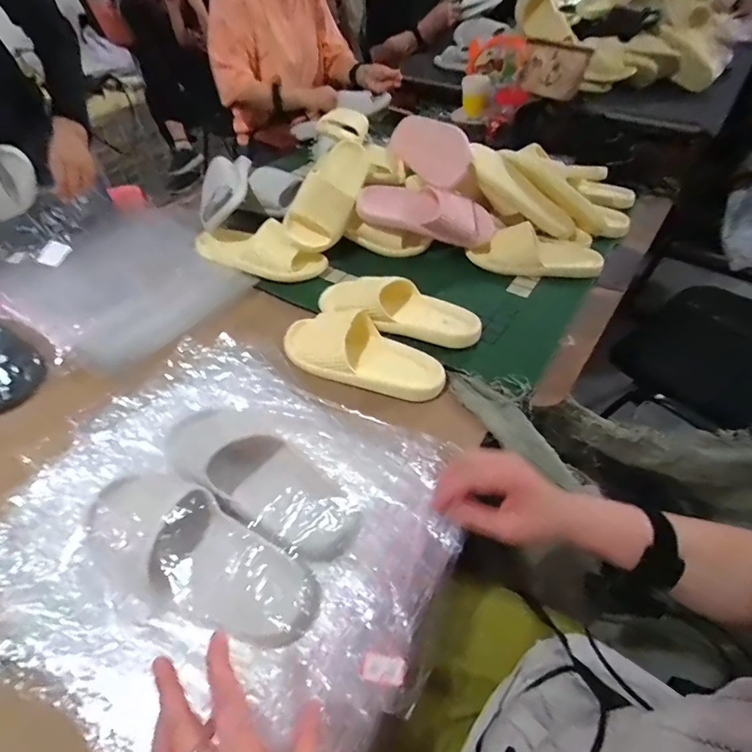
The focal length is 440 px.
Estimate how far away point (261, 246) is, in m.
0.803
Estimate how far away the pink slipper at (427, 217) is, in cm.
85.0
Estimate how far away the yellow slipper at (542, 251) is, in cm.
83.2
